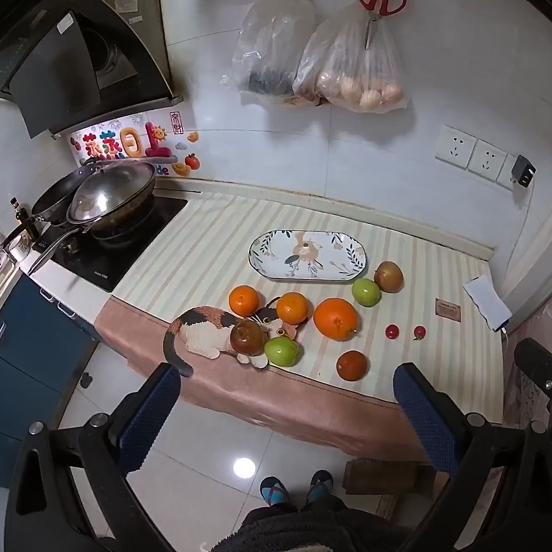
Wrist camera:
farther from lens, the green fruit seen at (364,290) or the fruit plate	fruit plate
breadth of the green fruit seen at (364,290) (centimetres)	7
the striped cloth z-depth (centimetres)	64
